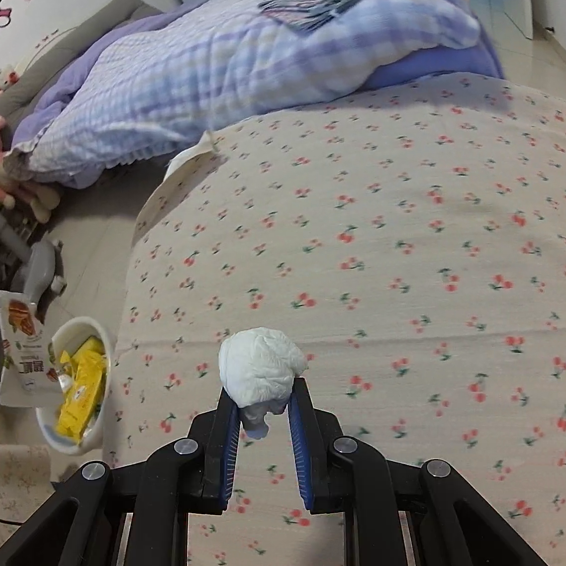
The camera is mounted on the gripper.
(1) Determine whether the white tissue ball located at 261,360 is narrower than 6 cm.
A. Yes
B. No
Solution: A
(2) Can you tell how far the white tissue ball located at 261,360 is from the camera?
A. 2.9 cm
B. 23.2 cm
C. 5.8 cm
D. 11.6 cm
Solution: D
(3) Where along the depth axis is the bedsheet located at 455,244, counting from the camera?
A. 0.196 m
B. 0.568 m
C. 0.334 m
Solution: A
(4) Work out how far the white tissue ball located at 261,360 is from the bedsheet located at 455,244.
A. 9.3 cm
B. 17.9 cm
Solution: B
